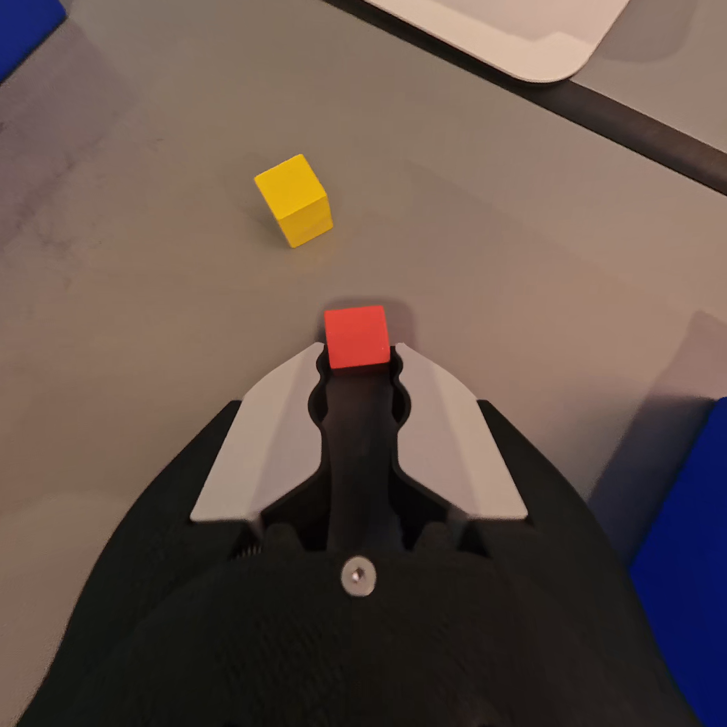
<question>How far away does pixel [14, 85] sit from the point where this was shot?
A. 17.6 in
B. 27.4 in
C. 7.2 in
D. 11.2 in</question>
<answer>C</answer>
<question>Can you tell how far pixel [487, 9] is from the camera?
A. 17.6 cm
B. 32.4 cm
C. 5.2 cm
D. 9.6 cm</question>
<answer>A</answer>
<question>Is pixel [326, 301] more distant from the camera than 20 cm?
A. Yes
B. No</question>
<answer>B</answer>
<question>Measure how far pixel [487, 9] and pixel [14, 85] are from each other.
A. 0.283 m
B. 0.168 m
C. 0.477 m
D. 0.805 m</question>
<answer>A</answer>
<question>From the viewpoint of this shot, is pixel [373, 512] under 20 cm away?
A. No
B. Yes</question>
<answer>B</answer>
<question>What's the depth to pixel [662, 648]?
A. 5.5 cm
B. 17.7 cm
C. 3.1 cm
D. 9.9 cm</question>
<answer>D</answer>
